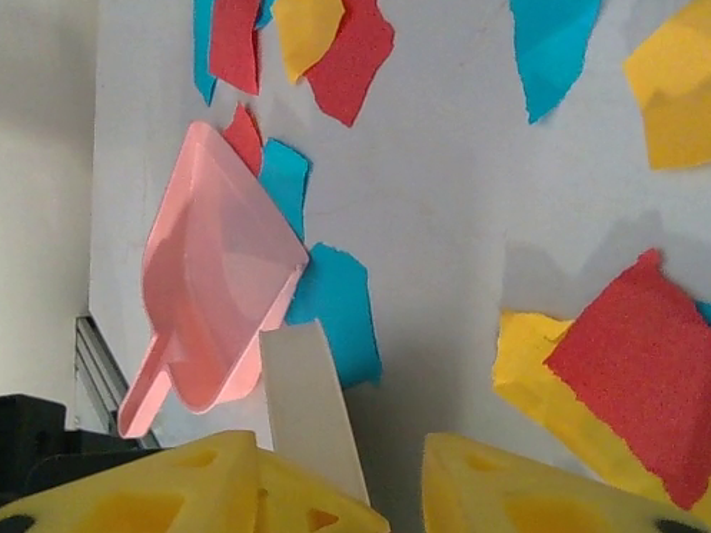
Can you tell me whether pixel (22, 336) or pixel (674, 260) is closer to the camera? pixel (674, 260)
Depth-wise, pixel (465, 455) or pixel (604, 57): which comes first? pixel (465, 455)
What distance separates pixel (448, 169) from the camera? 19.0 centimetres
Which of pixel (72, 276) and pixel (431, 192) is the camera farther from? pixel (72, 276)
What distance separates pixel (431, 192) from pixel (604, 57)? 7.0 centimetres
